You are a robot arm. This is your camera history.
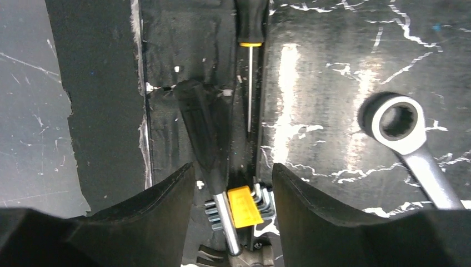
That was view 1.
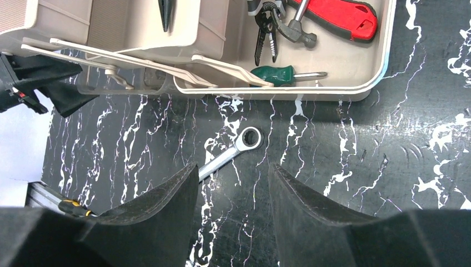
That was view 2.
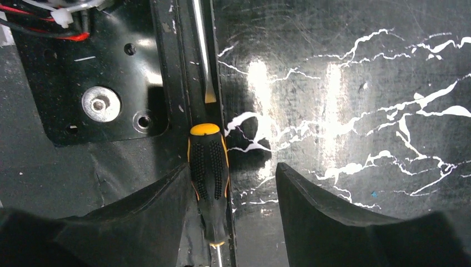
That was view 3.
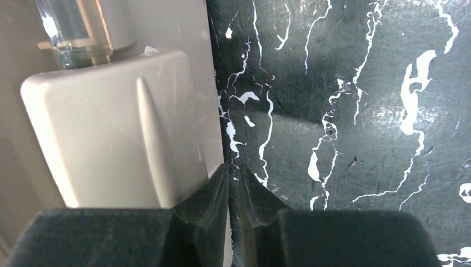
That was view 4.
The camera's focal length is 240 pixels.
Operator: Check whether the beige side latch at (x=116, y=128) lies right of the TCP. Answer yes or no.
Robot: No.
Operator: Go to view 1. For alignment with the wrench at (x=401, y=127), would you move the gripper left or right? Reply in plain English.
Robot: My answer: right.
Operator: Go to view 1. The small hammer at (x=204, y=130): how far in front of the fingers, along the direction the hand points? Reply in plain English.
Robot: Close to 1.9cm.
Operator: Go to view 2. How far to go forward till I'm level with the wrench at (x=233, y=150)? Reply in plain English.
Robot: That'd be 13.0cm.
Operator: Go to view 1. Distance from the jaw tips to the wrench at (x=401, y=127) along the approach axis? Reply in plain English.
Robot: Something like 3.4cm.
